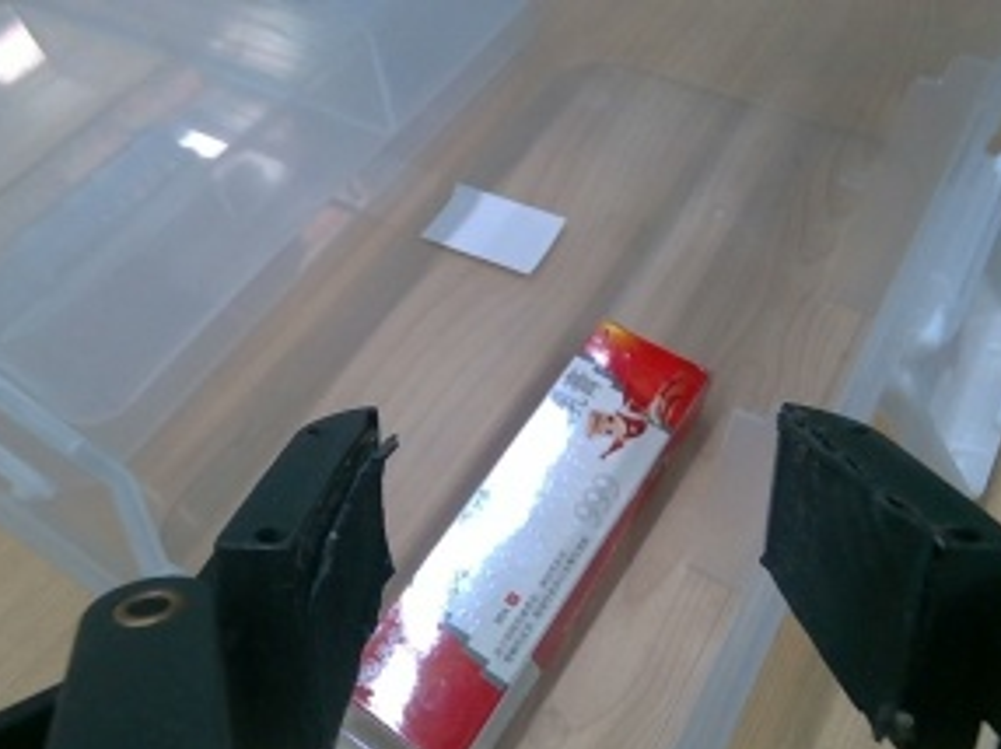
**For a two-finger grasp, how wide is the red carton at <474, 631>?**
Probably around 45 mm.

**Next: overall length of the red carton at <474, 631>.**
I'd say 140 mm.

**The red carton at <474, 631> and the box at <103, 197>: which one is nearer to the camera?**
The red carton sits closer.

